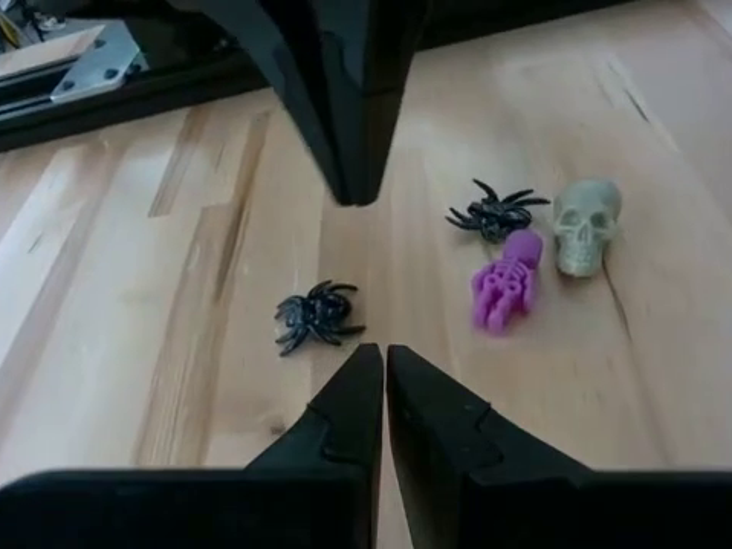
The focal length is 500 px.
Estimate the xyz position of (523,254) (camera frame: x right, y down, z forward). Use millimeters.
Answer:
(48, -6, 154)

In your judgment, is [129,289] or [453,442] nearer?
[453,442]

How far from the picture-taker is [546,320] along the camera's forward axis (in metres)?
0.149

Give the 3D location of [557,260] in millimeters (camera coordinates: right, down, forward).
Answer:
(59, -4, 157)

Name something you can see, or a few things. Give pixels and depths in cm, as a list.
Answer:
- black spider (317, 312): 16.6 cm
- purple skeleton (506, 283): 14.8 cm
- pale skull (587, 224): 15.0 cm

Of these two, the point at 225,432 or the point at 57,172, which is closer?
the point at 225,432

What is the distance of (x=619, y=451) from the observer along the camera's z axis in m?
0.122

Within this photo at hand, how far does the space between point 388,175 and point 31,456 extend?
6.52 inches

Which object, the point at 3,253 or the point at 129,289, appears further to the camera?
the point at 3,253

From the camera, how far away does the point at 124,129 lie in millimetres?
287

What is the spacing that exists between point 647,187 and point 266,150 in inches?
6.33

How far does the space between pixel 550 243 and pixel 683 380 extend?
0.055 m

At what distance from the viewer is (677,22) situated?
9.01 inches

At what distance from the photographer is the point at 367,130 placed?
5.68 inches

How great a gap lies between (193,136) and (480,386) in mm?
205

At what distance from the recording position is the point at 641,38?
8.96 inches

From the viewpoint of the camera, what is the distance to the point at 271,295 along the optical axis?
179 millimetres

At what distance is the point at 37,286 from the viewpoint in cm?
21.3
